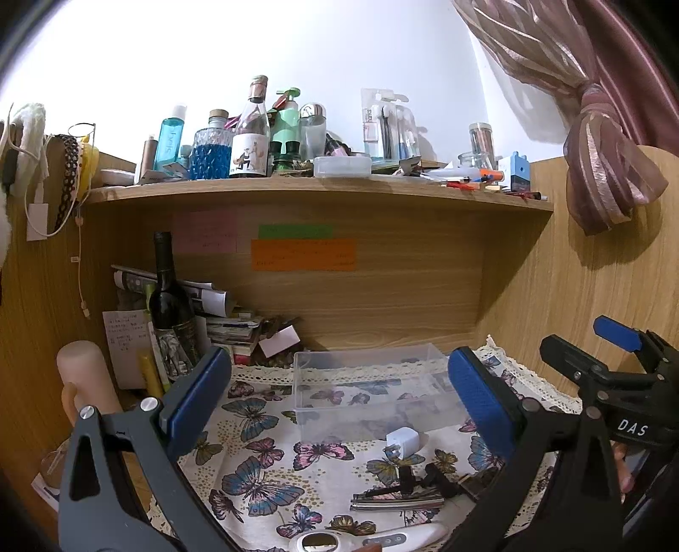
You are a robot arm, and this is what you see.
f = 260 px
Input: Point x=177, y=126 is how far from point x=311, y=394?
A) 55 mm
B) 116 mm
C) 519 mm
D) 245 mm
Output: C
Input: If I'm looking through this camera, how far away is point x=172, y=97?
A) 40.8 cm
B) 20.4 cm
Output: A
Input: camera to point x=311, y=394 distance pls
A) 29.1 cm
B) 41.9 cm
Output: B
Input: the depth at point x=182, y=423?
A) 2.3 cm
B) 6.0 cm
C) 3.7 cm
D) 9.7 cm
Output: B
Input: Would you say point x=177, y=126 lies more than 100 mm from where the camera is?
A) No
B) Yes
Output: B
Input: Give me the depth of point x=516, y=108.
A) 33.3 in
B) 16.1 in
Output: B
